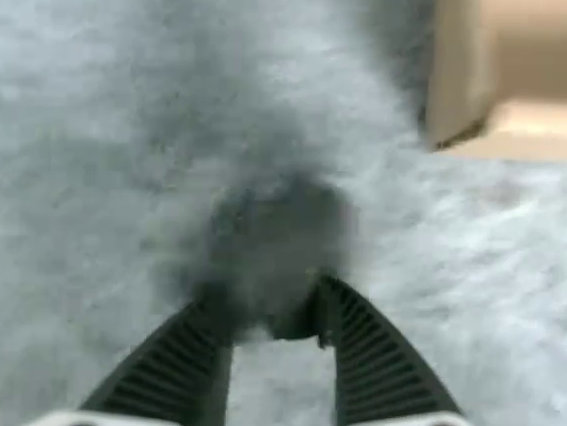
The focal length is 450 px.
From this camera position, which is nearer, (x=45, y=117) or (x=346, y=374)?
(x=346, y=374)

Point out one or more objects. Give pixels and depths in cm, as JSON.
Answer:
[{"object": "sleeve", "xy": [286, 320], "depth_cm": 12.3}]

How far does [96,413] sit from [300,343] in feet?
0.20

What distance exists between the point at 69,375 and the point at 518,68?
0.15 m

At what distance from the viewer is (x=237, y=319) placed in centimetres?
12.5

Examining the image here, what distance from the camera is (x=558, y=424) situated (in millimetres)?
114

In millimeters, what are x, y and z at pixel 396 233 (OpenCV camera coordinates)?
(30, 5, 117)

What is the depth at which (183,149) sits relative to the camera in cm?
12.4

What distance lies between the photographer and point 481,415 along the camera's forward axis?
116 millimetres

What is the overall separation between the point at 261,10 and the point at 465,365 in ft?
0.35

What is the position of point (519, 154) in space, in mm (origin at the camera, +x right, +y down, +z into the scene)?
(56, -14, 105)

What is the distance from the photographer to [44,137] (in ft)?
0.42

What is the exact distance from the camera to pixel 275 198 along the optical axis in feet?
0.40

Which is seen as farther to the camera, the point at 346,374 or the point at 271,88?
the point at 271,88

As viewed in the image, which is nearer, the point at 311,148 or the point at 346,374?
the point at 346,374

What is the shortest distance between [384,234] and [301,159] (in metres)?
0.03

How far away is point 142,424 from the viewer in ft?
0.25

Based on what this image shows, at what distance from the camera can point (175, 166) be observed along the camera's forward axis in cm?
12.5
